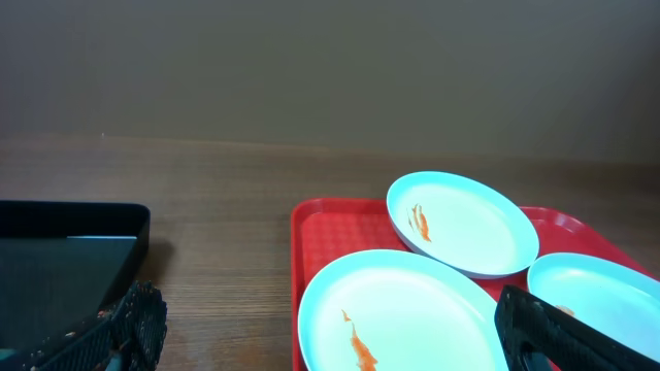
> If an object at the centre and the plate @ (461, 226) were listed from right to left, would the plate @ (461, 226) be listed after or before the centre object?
before
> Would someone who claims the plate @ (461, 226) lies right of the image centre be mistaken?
no
